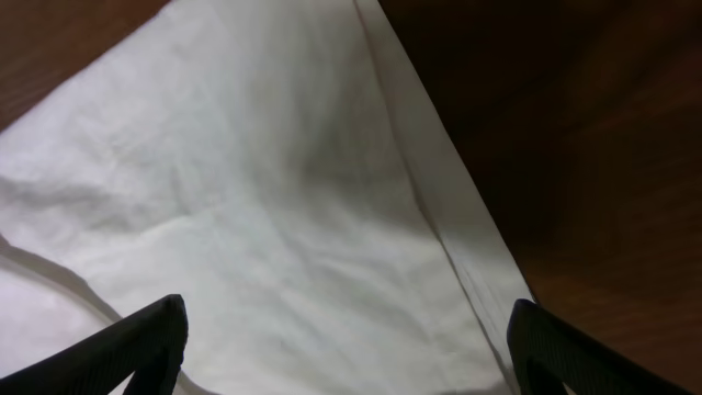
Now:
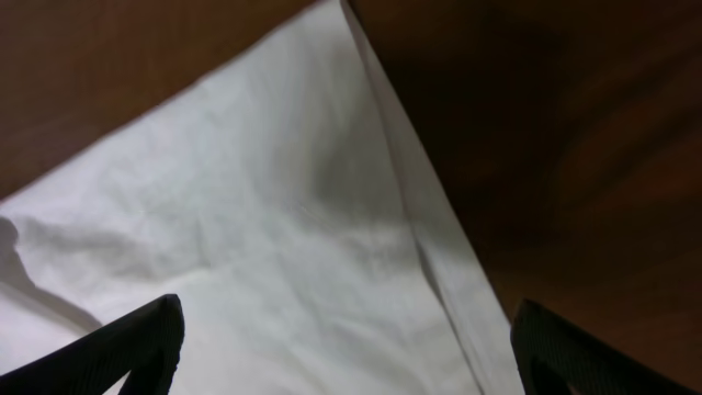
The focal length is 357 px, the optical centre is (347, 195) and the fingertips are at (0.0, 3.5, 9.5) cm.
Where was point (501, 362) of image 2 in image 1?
[503, 297]
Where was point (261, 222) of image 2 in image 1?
[243, 165]
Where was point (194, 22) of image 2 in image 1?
out of view
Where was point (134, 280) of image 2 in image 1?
[111, 232]
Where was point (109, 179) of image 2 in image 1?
[75, 127]
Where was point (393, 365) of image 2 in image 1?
[388, 306]
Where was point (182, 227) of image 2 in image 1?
[158, 175]
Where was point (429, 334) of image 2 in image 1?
[426, 271]
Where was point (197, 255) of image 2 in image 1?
[176, 202]
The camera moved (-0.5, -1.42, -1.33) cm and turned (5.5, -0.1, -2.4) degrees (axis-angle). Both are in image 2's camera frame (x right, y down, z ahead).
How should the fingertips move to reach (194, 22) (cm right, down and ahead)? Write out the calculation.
In image 1: out of view, so can't triangulate
Depth ≈ 19.0 cm
Right of the camera = (x - centre x) · depth / focal length = (194 - 347) · 19.0 / 357 = -8.1 cm
Down from the camera = (y - centre y) · depth / focal length = (22 - 195) · 19.0 / 357 = -9.2 cm
Offset = (right, down, depth) - fingertips = (-8.1, -9.2, 19.0) - (0.0, 3.5, 9.5) = (-8.1, -12.7, 9.5) cm
Between the fingers? no
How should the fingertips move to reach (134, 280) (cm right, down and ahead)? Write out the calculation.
In image 1: (111, 232)
Lens distortion: small
Without the rotation = (111, 232) rotated by (-5.5, 0.1, 2.4) degrees = (107, 257)
Disparity in x = 107 - 134 = -27 px
Pixels from centre = 107 - 347 = -240 px
Depth = (focal length · move right - pixels from centre · move ahead) / disparity = (357 · (-0.5) - (-240) · (-1.33)) / (-27) = (-178.5 - 319.2) / (-27) = -497.7 / (-27) = 18.4 cm
Right of the camera = (x - centre x) · depth / focal length = (134 - 347) · 18.4 / 357 = -11.0 cm
Down from the camera = (y - centre y) · depth / focal length = (280 - 195) · 18.4 / 357 = 4.4 cm
Offset = (right, down, depth) - fingertips = (-11.0, 4.4, 18.4) - (0.0, 3.5, 9.5) = (-11.0, 0.9, 8.9) cm
Between the fingers? no
